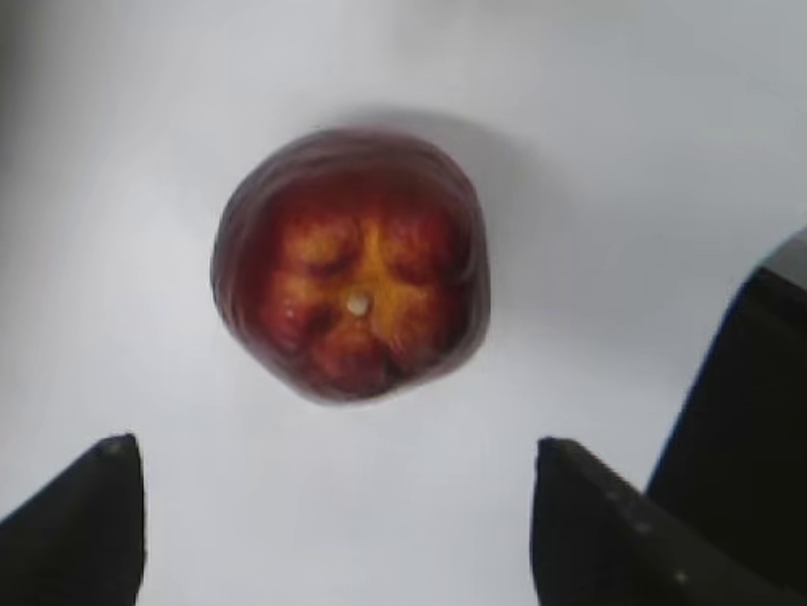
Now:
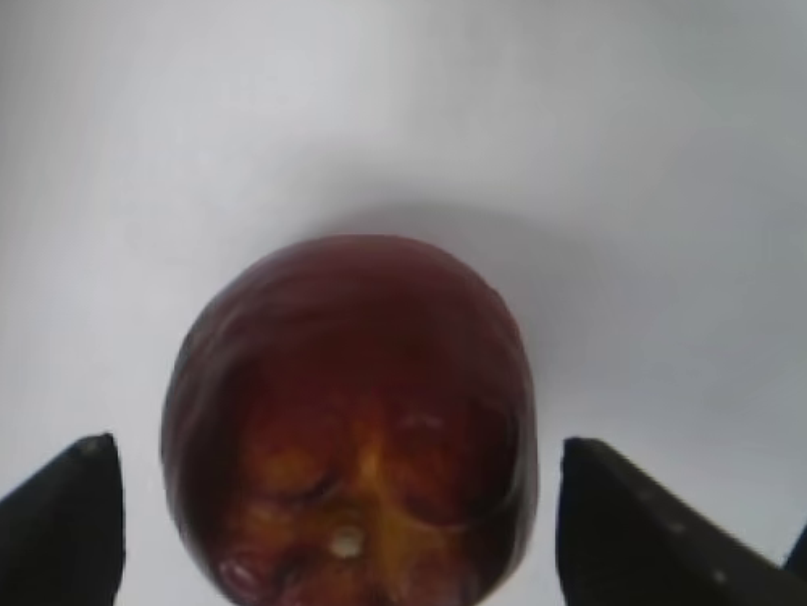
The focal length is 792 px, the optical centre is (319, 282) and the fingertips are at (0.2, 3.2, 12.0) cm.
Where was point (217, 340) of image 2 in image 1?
[257, 187]
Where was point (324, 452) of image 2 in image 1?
[341, 237]
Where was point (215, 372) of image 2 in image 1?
[258, 203]
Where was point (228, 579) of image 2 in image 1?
[274, 331]
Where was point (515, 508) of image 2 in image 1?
[471, 286]
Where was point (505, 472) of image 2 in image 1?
[463, 255]
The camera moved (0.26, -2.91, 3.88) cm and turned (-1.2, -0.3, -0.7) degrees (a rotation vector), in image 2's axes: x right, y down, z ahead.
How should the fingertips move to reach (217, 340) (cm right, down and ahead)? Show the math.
Match in image 1: (257, 187)
Lens distortion: small
With the camera's turn undone = (257, 187) rotated by (1.2, 0.3, 0.7) degrees = (262, 169)
Disparity in y = 169 - 340 = -171 px
Pixels from centre = 169 - 282 = -113 px
Depth = (focal length · move down - pixels from centre · move ahead) / disparity = (792 · (-2.91) - (-113) · 3.88) / (-171) = (-2304.72 - (-438.44)) / (-171) = -1866.28 / (-171) = 10.9 cm
Right of the camera = (x - centre x) · depth / focal length = (217 - 319) · 10.9 / 792 = -1.4 cm
Down from the camera = (y - centre y) · depth / focal length = (340 - 282) · 10.9 / 792 = 0.8 cm
Offset = (right, down, depth) - fingertips = (-1.4, 0.8, 10.9) - (0.2, 3.2, 12.0) = (-1.6, -2.4, -1.1) cm
Between the fingers? no
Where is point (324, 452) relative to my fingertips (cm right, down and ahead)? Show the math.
Match in image 1: (341, 237)
Lens distortion: small
With the camera's turn undone = (341, 237) rotated by (1.2, 0.3, 0.7) degrees = (346, 221)
Disparity in y = 221 - 452 = -231 px
Pixels from centre = 221 - 282 = -61 px
Depth = (focal length · move down - pixels from centre · move ahead) / disparity = (792 · (-2.91) - (-61) · 3.88) / (-231) = (-2304.72 - (-236.68)) / (-231) = -2068.04 / (-231) = 9.0 cm
Right of the camera = (x - centre x) · depth / focal length = (324 - 319) · 9.0 / 792 = 0.1 cm
Down from the camera = (y - centre y) · depth / focal length = (452 - 282) · 9.0 / 792 = 1.9 cm
Offset = (right, down, depth) - fingertips = (0.1, 1.9, 9.0) - (0.2, 3.2, 12.0) = (-0.1, -1.3, -3.0) cm
Between the fingers? no
